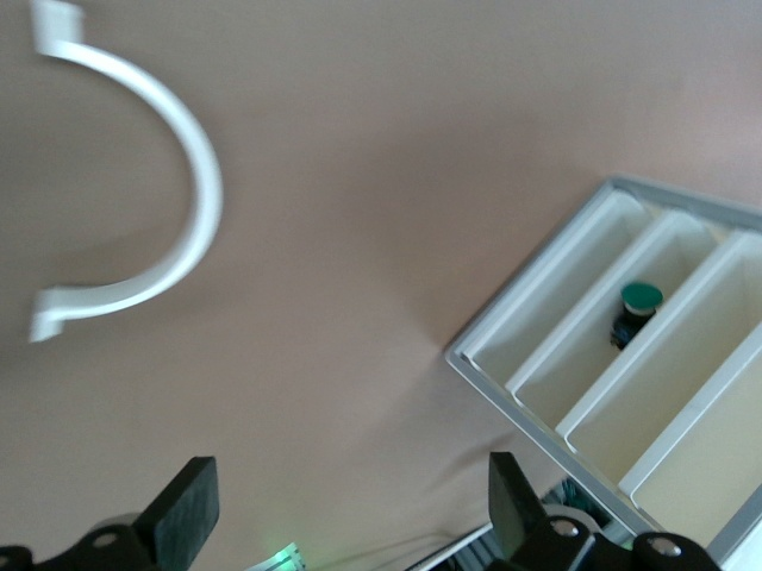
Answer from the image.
[INFO] required lateral move for the green-capped button @ 642,302: right
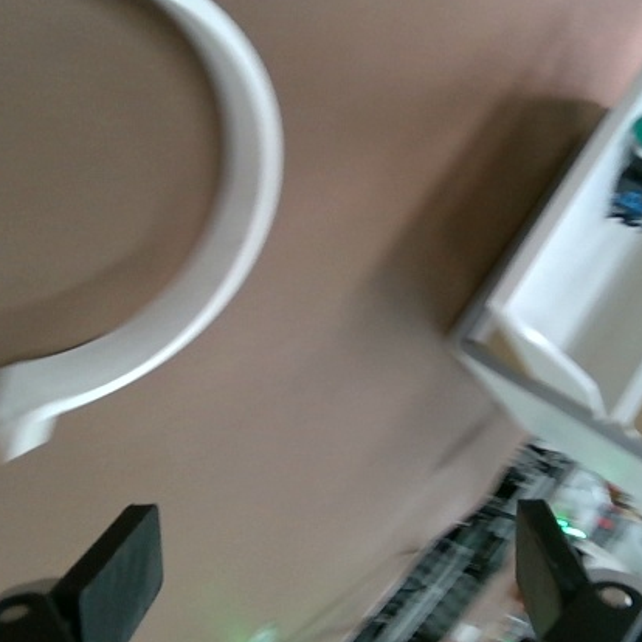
[INFO] required lateral move for the drawer @ 563,281: right
